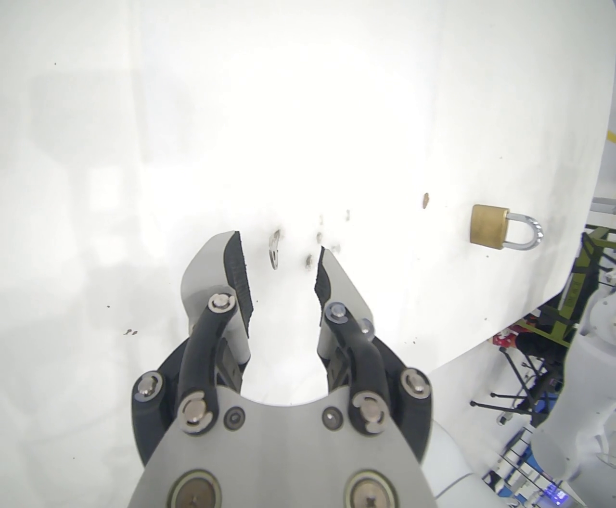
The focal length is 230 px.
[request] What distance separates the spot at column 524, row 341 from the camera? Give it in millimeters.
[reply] 1599
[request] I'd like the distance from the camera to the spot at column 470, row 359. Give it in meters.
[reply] 1.957
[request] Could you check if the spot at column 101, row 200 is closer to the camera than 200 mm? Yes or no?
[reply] Yes.
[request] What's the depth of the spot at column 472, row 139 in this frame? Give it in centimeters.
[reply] 21.5
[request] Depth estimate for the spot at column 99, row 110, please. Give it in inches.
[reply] 4.0
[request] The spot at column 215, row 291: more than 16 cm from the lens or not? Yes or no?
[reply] No.
